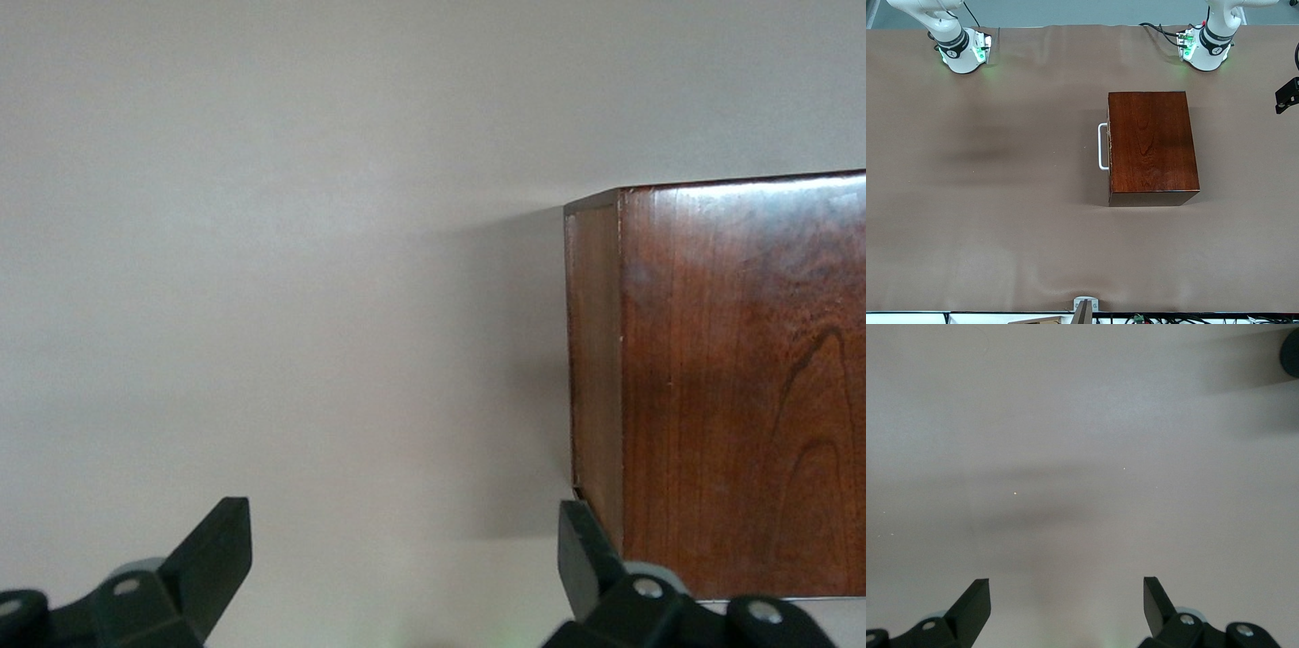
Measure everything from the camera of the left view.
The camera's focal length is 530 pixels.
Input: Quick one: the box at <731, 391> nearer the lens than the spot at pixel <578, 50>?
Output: yes
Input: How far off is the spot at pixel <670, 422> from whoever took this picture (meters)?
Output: 0.411 meters
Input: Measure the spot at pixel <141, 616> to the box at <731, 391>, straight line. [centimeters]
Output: 41.8 centimeters
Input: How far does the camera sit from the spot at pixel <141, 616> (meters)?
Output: 0.098 meters
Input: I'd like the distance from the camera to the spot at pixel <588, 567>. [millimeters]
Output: 119 millimeters
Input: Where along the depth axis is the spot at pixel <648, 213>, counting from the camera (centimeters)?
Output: 38.5 centimeters
